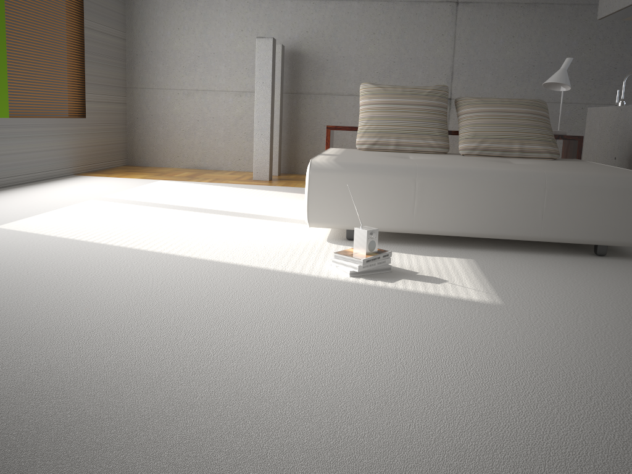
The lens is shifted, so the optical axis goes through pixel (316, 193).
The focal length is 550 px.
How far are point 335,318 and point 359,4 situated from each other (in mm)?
5783

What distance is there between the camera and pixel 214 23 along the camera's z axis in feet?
24.1

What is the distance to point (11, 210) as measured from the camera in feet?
13.5

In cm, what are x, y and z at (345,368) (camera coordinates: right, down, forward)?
(10, 56, 174)

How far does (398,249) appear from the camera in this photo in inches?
132

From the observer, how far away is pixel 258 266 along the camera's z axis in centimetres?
287

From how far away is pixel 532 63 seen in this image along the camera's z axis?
6968mm

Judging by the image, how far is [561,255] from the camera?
337 centimetres

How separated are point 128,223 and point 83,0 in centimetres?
428

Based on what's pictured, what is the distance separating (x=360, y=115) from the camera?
4811 mm

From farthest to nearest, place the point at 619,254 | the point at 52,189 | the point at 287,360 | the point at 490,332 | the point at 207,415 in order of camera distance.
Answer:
the point at 52,189, the point at 619,254, the point at 490,332, the point at 287,360, the point at 207,415

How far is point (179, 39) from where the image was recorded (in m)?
7.44

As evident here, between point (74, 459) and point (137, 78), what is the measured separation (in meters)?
6.99

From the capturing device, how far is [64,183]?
18.6 ft

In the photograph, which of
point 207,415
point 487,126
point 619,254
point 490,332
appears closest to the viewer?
point 207,415

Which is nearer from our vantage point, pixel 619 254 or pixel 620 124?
pixel 619 254

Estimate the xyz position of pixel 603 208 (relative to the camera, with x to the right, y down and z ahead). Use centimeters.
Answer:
(172, 9, 327)

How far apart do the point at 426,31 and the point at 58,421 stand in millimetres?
6612

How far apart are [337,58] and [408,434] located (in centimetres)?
632

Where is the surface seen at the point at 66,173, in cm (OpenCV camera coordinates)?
(-286, -23, 627)

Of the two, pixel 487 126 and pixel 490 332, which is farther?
pixel 487 126

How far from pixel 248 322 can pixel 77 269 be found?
110 centimetres

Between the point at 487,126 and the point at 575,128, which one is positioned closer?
the point at 487,126
